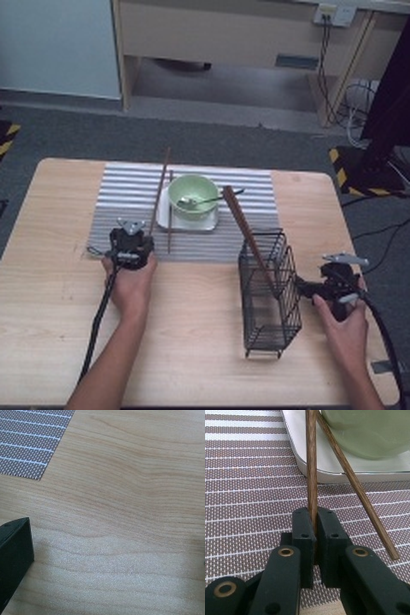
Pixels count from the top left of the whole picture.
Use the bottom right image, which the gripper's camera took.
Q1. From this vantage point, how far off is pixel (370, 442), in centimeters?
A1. 16.3

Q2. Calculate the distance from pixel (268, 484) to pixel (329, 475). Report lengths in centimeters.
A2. 4.9

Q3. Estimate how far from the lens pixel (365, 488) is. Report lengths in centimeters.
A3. 17.2

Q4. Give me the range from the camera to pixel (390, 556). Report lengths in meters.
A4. 0.111

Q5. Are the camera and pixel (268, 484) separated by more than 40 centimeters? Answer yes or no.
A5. No

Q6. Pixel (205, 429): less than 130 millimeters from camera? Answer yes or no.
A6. No

